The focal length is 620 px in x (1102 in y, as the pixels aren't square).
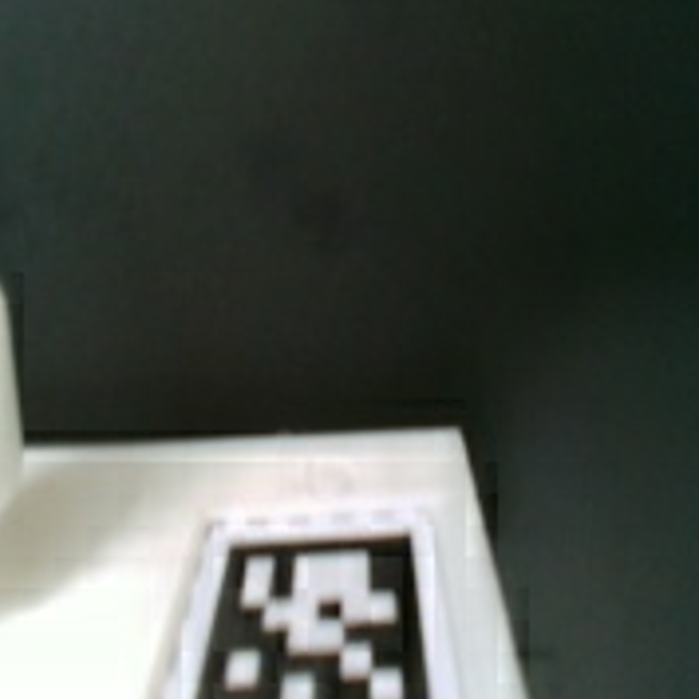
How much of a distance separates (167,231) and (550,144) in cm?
5.5

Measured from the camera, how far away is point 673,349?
0.309 ft

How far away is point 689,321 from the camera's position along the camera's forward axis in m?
0.09

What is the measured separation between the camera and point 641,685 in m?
0.10

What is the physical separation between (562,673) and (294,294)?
5.6cm

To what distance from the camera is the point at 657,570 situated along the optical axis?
9.9 cm

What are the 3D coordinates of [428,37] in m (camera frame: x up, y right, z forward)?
(0.024, 0.011, 0.087)

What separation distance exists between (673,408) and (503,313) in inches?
1.14

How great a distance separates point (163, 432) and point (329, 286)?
2.7cm

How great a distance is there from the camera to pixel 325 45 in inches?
3.40

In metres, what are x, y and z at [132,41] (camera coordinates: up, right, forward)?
(0.023, -0.029, 0.086)

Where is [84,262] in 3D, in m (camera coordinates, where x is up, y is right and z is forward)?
(0.007, -0.037, 0.090)

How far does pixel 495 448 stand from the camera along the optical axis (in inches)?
3.76

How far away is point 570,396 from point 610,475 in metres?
0.01

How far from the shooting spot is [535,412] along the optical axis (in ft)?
0.31

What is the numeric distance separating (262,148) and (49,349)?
35 mm

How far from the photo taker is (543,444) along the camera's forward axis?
0.10 metres

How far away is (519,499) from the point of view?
97mm
